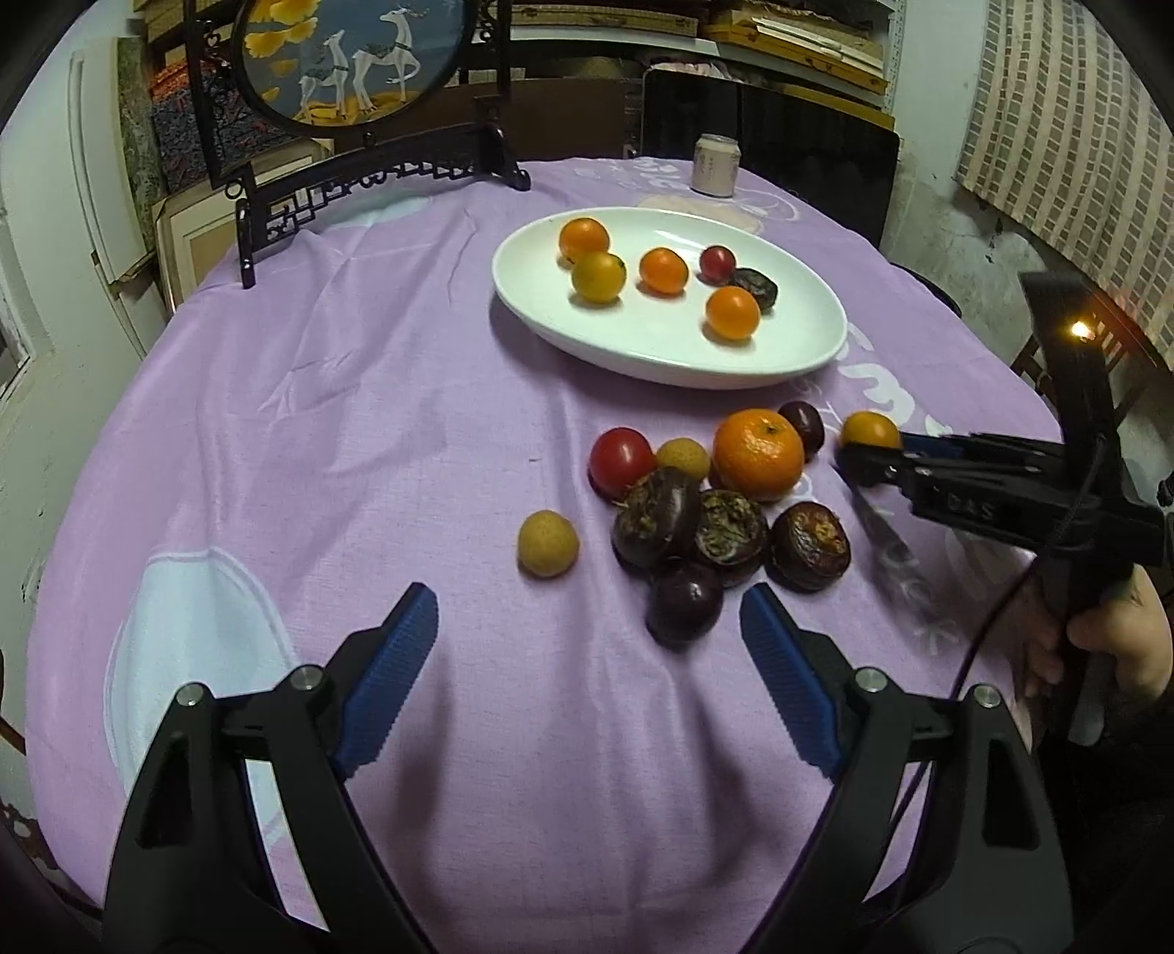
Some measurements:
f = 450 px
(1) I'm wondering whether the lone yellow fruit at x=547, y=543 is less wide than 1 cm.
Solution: no
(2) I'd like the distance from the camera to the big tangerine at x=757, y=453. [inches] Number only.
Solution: 7
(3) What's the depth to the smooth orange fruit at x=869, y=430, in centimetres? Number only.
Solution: 20
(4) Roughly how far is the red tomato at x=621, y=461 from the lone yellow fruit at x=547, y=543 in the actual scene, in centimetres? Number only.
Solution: 5
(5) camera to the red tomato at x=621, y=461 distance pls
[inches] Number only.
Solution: 8
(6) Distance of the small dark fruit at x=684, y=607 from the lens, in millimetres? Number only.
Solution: 149
